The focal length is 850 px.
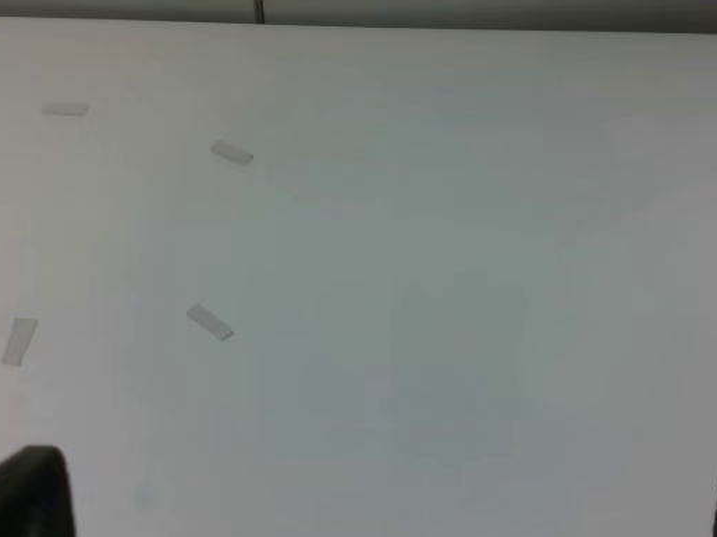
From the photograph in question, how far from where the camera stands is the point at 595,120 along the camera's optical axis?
59.5 centimetres

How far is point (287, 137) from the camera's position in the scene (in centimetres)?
58.1

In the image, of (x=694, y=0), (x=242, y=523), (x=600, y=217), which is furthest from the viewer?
(x=694, y=0)

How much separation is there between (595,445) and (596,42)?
14.24 inches

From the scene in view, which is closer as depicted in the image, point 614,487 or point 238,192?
point 614,487

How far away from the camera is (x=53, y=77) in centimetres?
62.2

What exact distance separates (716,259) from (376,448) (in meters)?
0.241

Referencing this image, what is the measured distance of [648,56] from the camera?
0.647 m

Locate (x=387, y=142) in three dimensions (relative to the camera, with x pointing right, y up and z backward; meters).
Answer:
(0.020, 0.086, -0.577)

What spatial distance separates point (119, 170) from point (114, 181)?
11 mm

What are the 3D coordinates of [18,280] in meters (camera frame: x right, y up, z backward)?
(-0.193, -0.007, -0.489)

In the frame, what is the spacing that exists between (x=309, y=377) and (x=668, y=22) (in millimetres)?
453

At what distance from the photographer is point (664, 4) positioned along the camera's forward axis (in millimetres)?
685

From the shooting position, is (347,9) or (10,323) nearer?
(10,323)

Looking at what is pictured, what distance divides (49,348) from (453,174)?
26.9 centimetres

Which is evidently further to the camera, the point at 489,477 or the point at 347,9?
the point at 347,9

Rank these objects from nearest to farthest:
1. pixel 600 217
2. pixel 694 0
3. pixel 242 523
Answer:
pixel 242 523 < pixel 600 217 < pixel 694 0

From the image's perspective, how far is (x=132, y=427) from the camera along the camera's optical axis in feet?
1.406

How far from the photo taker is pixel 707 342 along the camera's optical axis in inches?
18.25

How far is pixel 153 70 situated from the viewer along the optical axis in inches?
24.80

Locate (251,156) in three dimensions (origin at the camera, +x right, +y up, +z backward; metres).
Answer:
(-0.071, 0.074, -0.564)

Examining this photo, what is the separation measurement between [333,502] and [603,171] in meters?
0.291

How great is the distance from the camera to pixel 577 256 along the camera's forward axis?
50.7 cm
